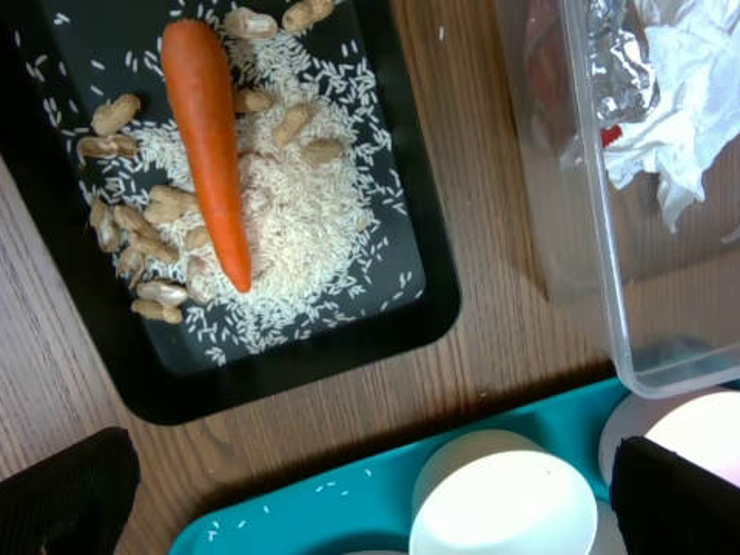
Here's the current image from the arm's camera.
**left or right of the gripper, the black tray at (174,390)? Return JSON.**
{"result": "left"}

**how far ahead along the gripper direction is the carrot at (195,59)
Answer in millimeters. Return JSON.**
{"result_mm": 177}

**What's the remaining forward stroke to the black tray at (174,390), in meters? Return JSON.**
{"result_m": 0.160}

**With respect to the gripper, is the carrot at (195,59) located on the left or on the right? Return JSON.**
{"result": "left"}

